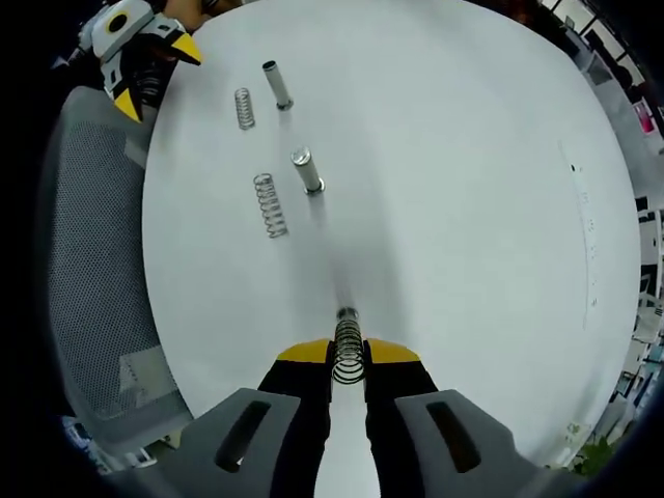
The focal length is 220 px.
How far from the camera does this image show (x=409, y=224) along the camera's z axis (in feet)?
0.550

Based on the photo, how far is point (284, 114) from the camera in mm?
178

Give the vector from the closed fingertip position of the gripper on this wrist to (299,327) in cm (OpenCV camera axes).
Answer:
(-3.7, 0.3, 3.8)

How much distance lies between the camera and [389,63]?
0.182 m

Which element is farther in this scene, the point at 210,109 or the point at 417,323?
the point at 210,109

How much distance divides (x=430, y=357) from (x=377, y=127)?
207mm

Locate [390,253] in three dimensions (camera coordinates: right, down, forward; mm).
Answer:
(38, 6, 166)

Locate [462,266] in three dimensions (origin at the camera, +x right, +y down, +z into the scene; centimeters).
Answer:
(10.2, 1.7, 16.4)

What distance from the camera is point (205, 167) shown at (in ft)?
0.578

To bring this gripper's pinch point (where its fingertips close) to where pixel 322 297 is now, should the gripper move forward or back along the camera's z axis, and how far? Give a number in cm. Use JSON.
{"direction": "forward", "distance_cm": 3.9}

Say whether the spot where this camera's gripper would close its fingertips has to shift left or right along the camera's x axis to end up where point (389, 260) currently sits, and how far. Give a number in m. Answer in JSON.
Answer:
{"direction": "right", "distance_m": 0.034}

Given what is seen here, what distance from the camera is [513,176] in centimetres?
16.9

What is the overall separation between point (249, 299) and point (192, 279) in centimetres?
6.4

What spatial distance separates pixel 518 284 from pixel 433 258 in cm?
10.4

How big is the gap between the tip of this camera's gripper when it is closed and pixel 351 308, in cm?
4.1

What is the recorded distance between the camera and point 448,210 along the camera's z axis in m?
0.168

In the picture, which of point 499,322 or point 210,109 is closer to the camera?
point 499,322

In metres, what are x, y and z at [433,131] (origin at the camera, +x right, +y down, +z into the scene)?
(0.087, -0.107, 0.174)

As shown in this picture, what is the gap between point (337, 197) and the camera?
6.70 inches

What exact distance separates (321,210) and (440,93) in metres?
0.183

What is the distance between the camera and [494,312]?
160mm

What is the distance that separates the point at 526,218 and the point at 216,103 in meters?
0.361

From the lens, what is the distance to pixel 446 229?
0.167 metres
